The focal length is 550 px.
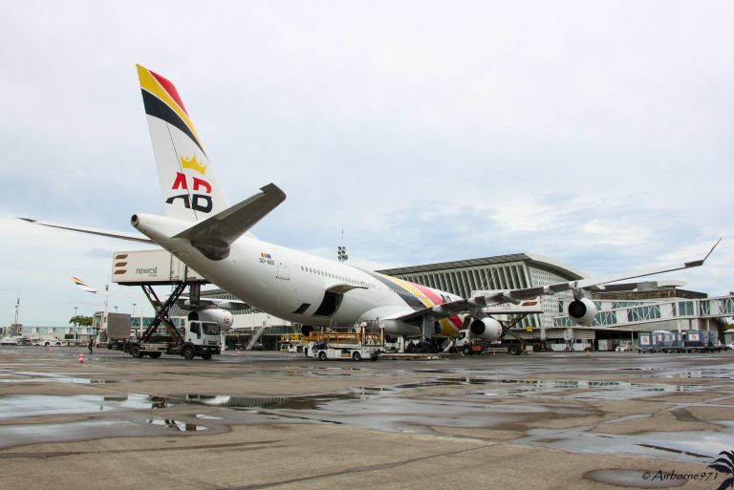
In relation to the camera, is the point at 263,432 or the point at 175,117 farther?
the point at 175,117

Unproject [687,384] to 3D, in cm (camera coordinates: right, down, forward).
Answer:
(728, 317, 1259)

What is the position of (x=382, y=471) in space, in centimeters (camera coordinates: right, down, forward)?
(11, 165, 403)

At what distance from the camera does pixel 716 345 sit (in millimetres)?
68625

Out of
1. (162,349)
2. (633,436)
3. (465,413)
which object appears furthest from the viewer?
(162,349)

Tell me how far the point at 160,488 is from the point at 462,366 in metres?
19.7

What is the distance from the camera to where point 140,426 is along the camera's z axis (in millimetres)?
5848

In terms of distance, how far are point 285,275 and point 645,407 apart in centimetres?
1970

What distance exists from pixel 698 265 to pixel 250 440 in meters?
27.7

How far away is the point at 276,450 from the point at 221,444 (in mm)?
551

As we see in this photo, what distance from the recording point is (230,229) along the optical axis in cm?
2064

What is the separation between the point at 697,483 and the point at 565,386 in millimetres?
8773

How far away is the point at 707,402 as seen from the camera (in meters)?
8.70

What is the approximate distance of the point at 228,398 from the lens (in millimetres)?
8859

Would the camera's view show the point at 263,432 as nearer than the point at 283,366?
Yes

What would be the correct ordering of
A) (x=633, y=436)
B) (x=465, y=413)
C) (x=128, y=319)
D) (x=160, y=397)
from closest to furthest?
1. (x=633, y=436)
2. (x=465, y=413)
3. (x=160, y=397)
4. (x=128, y=319)

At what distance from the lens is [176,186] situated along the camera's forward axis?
22281 mm

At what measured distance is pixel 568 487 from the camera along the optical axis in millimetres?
3584

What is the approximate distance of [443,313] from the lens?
35031mm

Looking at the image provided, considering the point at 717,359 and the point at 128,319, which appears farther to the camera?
the point at 128,319

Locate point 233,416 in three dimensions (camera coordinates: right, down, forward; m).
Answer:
(-1.63, 2.10, 6.75)

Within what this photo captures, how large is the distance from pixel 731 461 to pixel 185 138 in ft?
69.9

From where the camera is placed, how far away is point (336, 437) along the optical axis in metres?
5.39
